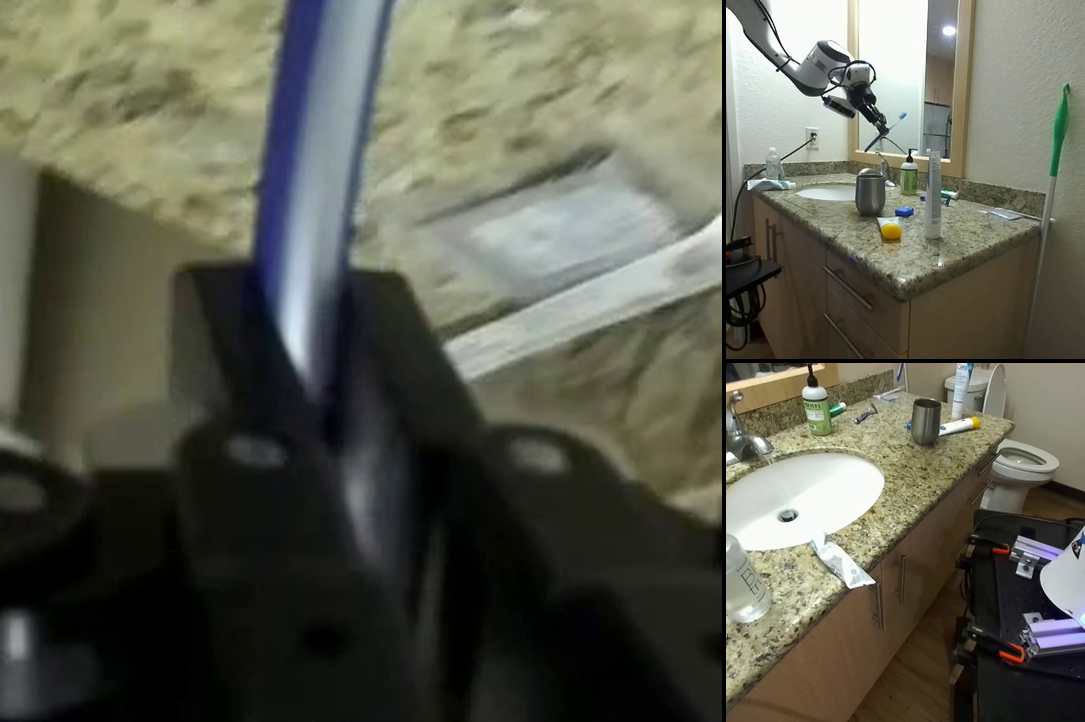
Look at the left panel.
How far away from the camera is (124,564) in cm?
12.3

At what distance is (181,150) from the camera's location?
60.4cm

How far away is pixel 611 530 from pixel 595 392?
1.848 feet

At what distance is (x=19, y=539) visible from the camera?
0.113 m

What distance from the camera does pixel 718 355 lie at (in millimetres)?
645

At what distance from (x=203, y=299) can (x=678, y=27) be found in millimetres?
370

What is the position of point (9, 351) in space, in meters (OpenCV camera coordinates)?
(-0.238, -0.005, 1.153)

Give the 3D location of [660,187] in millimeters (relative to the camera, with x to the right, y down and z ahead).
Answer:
(95, -58, 587)

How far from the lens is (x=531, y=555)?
0.122 metres

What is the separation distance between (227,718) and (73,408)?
42.43 inches

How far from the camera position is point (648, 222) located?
60.7 cm

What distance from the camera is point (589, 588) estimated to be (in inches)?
4.37

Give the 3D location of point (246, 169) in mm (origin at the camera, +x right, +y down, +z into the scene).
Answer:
(-41, -68, 608)

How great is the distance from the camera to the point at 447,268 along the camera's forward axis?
655 mm

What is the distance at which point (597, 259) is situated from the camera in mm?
635

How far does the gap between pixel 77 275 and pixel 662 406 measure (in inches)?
24.00
